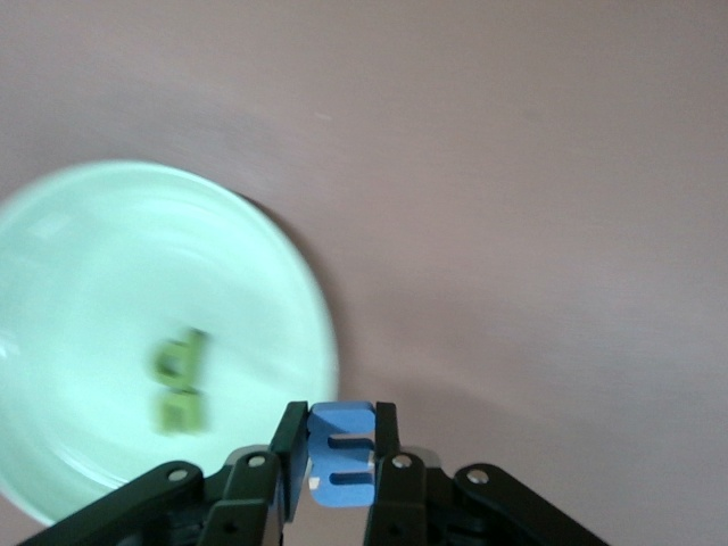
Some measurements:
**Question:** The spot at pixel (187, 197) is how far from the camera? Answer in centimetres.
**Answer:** Roughly 23 centimetres

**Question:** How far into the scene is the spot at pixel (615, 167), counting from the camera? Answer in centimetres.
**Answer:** Roughly 23 centimetres

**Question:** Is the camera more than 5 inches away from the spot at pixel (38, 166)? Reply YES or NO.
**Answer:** YES

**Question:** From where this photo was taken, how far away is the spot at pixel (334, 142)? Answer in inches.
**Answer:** Roughly 9 inches

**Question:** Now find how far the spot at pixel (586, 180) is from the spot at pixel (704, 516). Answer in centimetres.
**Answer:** Roughly 20 centimetres

